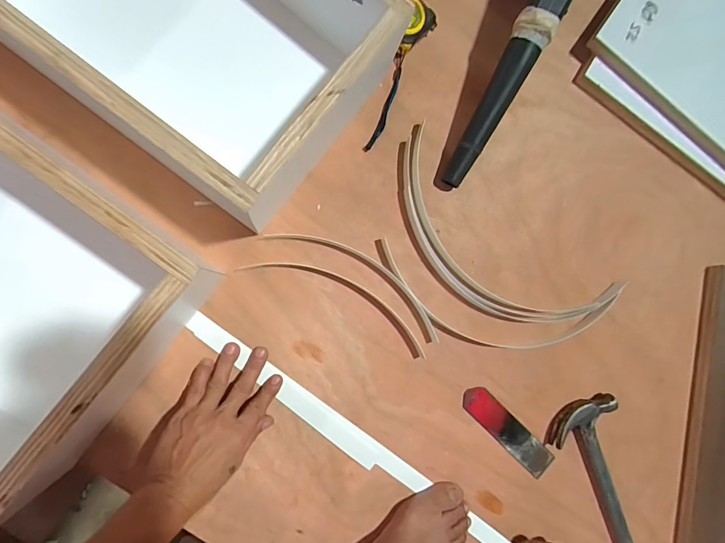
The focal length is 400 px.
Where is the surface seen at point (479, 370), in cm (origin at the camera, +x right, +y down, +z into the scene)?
(15.4, 13.1, 52.2)

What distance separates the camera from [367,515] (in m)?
0.49

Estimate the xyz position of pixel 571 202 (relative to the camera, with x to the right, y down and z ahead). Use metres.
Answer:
(0.292, -0.096, 0.556)

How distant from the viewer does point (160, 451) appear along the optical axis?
0.40m

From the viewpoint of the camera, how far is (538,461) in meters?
0.53

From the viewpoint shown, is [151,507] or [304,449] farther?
[304,449]

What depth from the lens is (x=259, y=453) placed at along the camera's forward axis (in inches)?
18.51

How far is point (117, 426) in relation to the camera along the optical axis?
447mm

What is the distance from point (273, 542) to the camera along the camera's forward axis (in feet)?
1.53

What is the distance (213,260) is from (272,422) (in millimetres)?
205

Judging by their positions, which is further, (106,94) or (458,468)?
(458,468)

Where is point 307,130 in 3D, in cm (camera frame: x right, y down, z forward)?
(-4.9, -12.8, 36.0)

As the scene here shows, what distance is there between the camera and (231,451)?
413 millimetres

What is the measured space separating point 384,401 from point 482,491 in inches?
6.86

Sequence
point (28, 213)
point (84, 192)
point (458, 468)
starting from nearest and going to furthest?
point (84, 192) → point (28, 213) → point (458, 468)

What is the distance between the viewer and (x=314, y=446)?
483 millimetres

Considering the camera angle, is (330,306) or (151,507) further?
(330,306)

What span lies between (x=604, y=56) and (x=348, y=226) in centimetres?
40.0

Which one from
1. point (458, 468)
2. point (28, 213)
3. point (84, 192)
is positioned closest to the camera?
point (84, 192)

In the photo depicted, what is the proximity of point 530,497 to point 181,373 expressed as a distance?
47.5cm

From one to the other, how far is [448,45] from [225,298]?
0.44 meters

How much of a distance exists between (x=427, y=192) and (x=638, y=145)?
0.32 metres

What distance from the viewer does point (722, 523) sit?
1.725 ft
